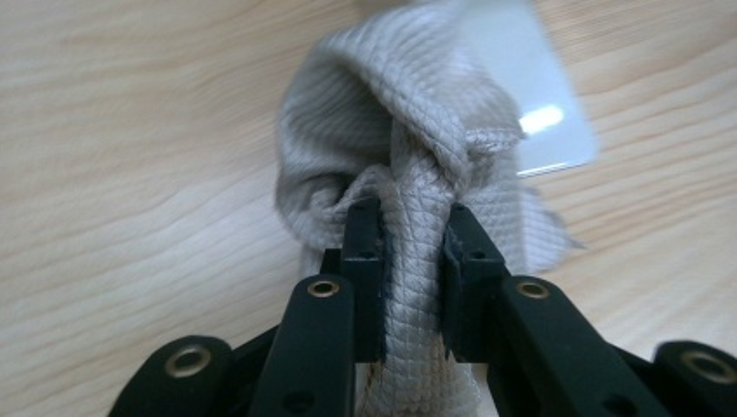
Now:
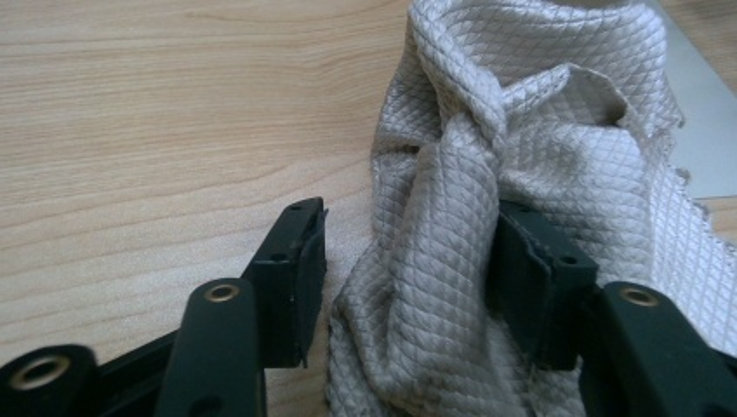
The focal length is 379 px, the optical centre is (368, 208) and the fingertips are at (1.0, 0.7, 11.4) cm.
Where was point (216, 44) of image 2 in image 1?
[96, 73]
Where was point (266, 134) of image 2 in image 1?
[155, 165]
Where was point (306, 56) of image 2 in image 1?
[185, 76]
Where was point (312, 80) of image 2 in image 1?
[192, 103]
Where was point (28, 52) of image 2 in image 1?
out of view
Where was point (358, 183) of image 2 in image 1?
[240, 201]
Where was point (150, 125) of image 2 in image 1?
[49, 170]
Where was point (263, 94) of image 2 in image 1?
[148, 124]
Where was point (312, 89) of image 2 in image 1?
[192, 112]
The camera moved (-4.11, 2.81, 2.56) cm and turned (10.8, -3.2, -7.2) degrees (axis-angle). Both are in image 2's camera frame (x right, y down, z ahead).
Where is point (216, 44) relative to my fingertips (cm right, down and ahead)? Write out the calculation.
Same point in image 1: (96, 73)
Lens distortion: small
Corrected for the turn = (96, 73) rotated by (-10.8, 3.2, 7.2) degrees = (153, 124)
Disparity in y = 124 − 44 = 80 px
Pixels from centre = 124 − 208 = -84 px
Depth = (focal length × move down − pixels from centre × move ahead) / disparity = (379 × 2.81 − (-84) × 2.56) / 80 = (1064.99 − (-215.04)) / 80 = 1280.03 / 80 = 16.0 cm
Right of the camera = (x − centre x) × depth / focal length = (216 − 368) × 16.0 / 379 = -6.4 cm
Down from the camera = (y − centre y) × depth / focal length = (44 − 208) × 16.0 / 379 = -6.9 cm
Offset = (right, down, depth) − fingertips = (-6.4, -6.9, 16.0) − (1.0, 0.7, 11.4) = (-7.4, -7.6, 4.6) cm
If I closed now, would that point be between the fingertips? no
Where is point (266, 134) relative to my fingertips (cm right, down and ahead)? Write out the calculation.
Same point in image 1: (155, 165)
Lens distortion: small
Corrected for the turn = (155, 165) rotated by (-10.8, 3.2, 7.2) degrees = (186, 213)
Disparity in x = 186 − 266 = -80 px
Pixels from centre = 186 − 368 = -182 px
Depth = (focal length × move right − pixels from centre × move ahead) / disparity = (379 × (-4.11) − (-182) × 2.56) / (-80) = (-1557.69 − (-465.92)) / (-80) = -1091.77 / (-80) = 13.6 cm
Right of the camera = (x − centre x) × depth / focal length = (266 − 368) × 13.6 / 379 = -3.7 cm
Down from the camera = (y − centre y) × depth / focal length = (134 − 208) × 13.6 / 379 = -2.7 cm
Offset = (right, down, depth) − fingertips = (-3.7, -2.7, 13.6) − (1.0, 0.7, 11.4) = (-4.7, -3.4, 2.2) cm
If I closed now, would that point be between the fingertips? no
